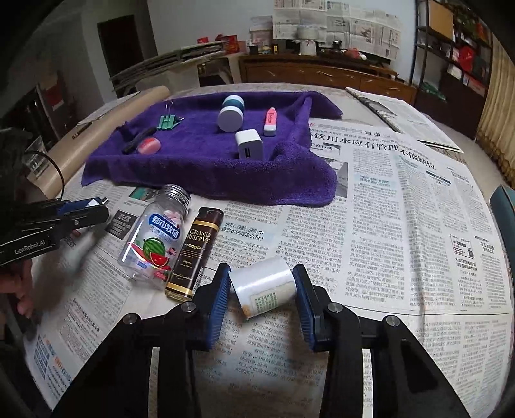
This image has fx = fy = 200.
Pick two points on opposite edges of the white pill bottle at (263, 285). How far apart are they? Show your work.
Actual span ≈ 2.6 cm
Edges: (255, 263), (273, 309)
Span in pixels = √((273 − 255)² + (309 − 263)²) = 49 px
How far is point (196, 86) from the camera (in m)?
1.389
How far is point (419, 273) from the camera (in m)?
0.116
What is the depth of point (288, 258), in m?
0.140
